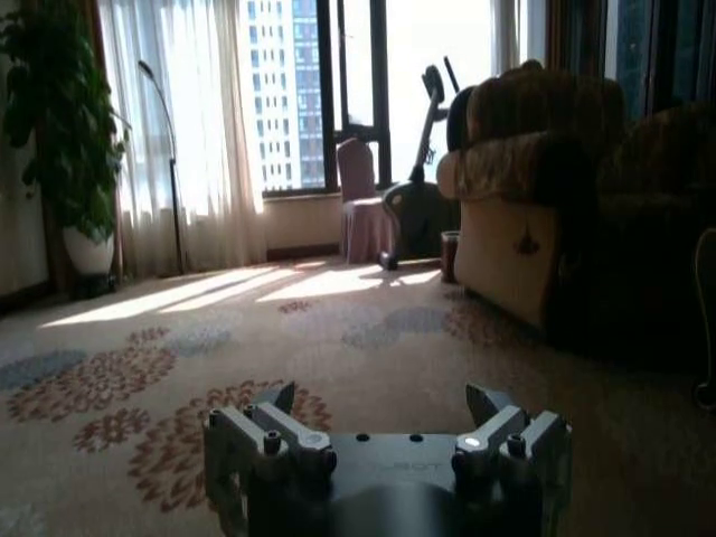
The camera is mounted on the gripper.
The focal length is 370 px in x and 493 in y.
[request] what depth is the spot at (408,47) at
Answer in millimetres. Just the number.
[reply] 3968
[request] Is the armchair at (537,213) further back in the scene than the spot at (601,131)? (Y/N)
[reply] N
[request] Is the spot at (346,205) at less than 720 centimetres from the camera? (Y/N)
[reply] Y
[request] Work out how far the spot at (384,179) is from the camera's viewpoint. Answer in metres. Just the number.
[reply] 4.100
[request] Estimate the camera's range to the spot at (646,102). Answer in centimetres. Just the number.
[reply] 305.6
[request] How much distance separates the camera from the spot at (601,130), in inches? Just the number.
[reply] 81.3
